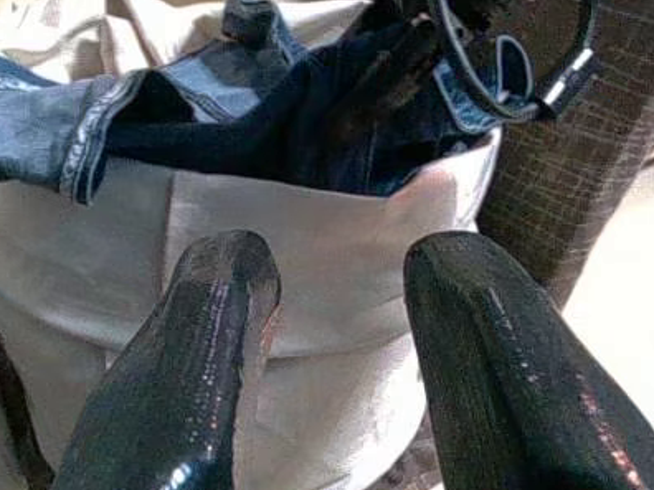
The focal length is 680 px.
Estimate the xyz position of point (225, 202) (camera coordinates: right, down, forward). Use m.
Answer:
(-0.051, -0.021, 0.330)

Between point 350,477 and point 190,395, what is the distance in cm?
52.0

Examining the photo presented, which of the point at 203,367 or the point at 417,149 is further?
the point at 417,149

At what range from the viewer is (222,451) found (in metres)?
0.063

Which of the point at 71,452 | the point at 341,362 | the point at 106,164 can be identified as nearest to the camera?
the point at 71,452

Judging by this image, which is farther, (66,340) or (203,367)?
(66,340)

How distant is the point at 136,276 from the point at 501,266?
0.283 metres

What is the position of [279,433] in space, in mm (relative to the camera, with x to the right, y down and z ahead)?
(-32, 126, 458)

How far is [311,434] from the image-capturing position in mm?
479

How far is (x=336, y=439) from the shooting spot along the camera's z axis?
500 mm

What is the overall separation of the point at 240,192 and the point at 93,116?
78 mm

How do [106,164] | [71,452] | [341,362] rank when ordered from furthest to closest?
1. [341,362]
2. [106,164]
3. [71,452]

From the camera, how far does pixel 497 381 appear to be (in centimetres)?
6.9

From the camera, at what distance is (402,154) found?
1.157ft

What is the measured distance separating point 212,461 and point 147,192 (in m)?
0.275

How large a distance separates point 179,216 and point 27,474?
393mm

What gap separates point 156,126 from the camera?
316 millimetres

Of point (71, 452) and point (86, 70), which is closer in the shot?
point (71, 452)

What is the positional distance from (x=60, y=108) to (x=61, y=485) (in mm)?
280

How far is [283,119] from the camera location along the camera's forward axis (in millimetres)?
323

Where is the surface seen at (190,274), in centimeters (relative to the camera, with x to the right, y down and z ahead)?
(-1.7, 0.4, 8.2)

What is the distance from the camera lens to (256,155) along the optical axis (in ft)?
1.074

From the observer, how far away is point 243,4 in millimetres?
471
